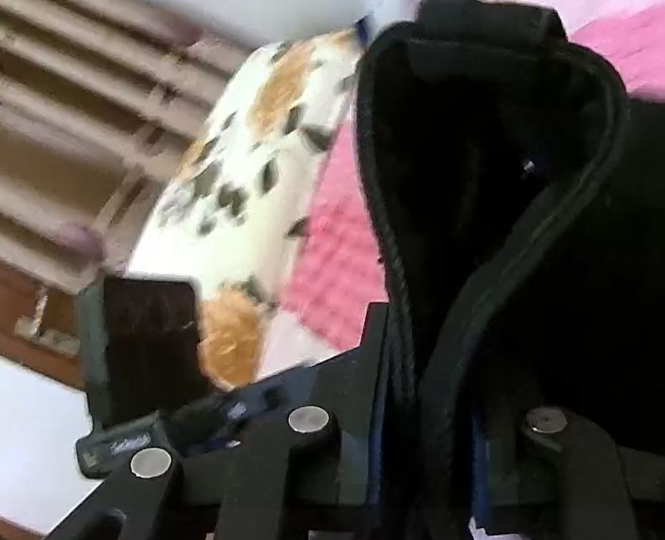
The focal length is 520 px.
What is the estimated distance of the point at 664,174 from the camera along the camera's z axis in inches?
7.58

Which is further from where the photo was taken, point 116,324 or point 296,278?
point 296,278

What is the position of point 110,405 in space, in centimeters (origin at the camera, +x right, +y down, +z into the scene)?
(-11.8, 7.4, 24.9)

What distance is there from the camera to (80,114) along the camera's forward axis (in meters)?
1.068

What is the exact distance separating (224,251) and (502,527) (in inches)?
30.49

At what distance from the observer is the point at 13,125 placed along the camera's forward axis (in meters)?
1.072

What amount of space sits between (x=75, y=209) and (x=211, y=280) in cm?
52.4

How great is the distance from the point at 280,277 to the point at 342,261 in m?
0.206

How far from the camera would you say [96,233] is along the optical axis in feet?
3.670

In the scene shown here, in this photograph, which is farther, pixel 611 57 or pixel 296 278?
pixel 296 278

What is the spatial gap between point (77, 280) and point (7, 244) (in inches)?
8.04

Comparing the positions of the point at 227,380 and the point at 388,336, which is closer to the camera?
the point at 388,336

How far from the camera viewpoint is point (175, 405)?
0.936ft

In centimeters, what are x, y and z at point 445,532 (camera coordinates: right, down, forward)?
(1.8, 4.9, 8.5)

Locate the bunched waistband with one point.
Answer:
(492, 138)

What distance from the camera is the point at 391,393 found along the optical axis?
95 mm

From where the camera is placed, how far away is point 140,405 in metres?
0.264

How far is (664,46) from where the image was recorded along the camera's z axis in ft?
0.752
